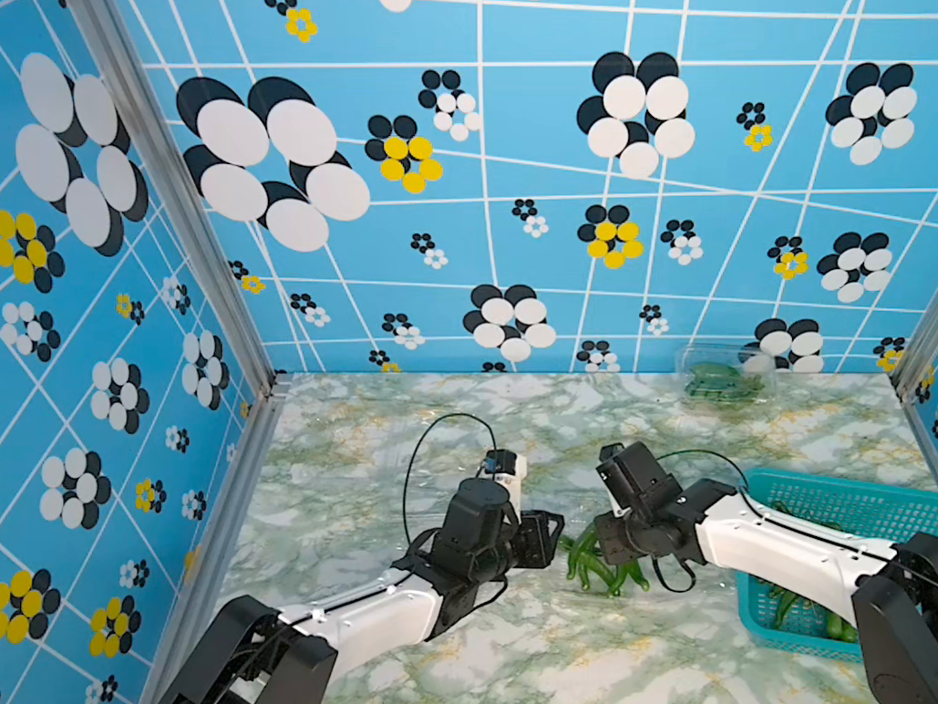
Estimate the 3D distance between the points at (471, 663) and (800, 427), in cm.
67.7
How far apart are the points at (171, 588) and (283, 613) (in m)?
0.601
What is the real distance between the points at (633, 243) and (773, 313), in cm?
29.1
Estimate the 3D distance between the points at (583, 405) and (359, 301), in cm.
42.7
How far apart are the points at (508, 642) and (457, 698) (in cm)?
9.9
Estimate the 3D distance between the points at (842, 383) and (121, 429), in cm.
115.3
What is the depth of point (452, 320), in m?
1.173
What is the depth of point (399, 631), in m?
0.603
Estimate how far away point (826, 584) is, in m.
0.544
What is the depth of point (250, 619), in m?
0.483
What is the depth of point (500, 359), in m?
1.246
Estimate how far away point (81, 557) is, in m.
0.803
